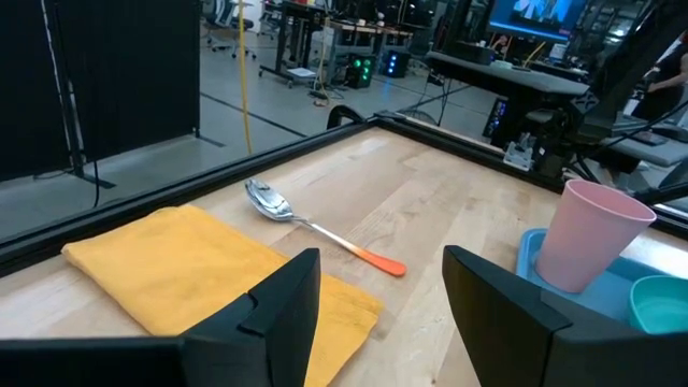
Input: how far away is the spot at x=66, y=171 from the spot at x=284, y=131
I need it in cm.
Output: 152.2 cm
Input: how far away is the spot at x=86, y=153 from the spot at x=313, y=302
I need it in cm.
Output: 221.8 cm
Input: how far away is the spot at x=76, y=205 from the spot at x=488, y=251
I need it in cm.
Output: 187.8 cm
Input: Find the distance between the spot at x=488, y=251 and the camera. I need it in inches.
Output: 17.0 in
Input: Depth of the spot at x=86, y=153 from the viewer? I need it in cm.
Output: 182.0 cm
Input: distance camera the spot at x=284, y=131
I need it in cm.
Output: 292.0 cm
